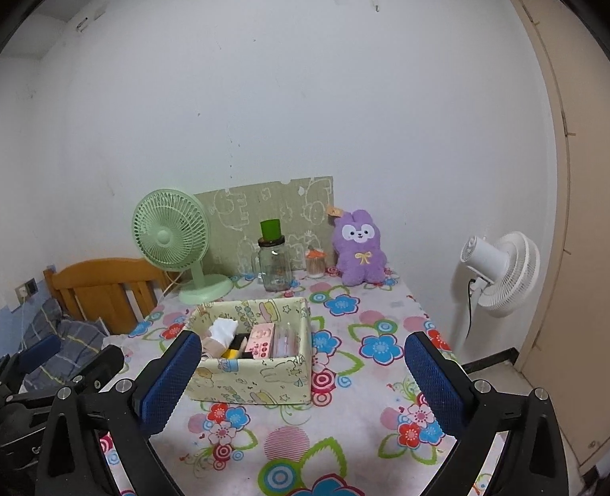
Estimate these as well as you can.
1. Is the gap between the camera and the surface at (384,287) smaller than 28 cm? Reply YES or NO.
NO
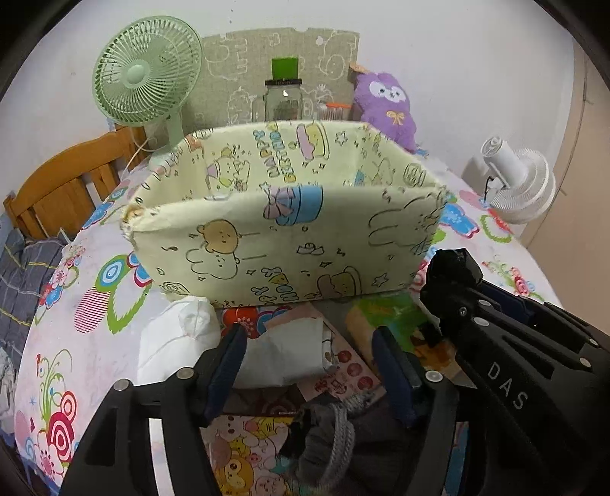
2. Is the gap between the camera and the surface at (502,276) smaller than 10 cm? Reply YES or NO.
NO
